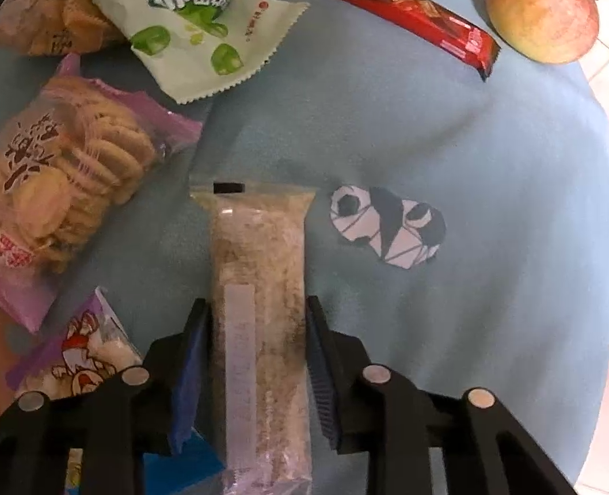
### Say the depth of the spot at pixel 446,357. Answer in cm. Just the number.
12.7

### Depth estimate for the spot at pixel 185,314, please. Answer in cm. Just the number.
12.0

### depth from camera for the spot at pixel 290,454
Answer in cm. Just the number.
11.0

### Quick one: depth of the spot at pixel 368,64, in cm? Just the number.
15.5

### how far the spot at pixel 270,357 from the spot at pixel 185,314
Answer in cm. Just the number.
3.4

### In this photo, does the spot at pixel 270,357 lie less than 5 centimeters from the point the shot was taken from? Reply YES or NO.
NO

